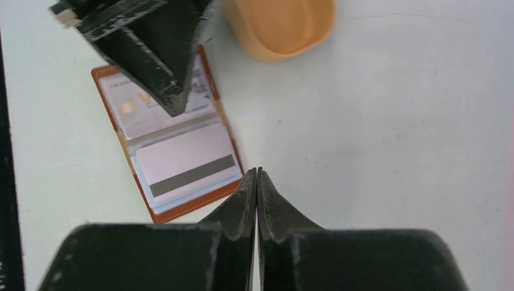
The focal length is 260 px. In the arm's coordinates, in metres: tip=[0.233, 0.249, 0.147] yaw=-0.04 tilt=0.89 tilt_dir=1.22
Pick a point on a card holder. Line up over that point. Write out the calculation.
Card holder: pixel (179, 148)
Going straight down, the gripper lands at: (213, 155)
Error right in the picture ≈ -0.033 m
Error up in the picture ≈ 0.008 m
Picture right, in the arm's axes = (cos(yaw), sin(yaw)) = (cos(-0.04), sin(-0.04)) = (0.999, -0.040)
Picture up, in the arm's axes = (-sin(yaw), cos(yaw)) = (0.040, 0.999)
Move = error right × picture right + error up × picture up = -0.033 × (0.999, -0.040) + 0.008 × (0.040, 0.999) = (-0.033, 0.009) m
Target = tip + move = (0.233, 0.249) + (-0.033, 0.009) = (0.200, 0.258) m
Distance to move = √((-0.033)² + 0.009²) = 0.034 m
Lined up before moving (within 0.02 m)? 0.034 ≥ 0.02, so no
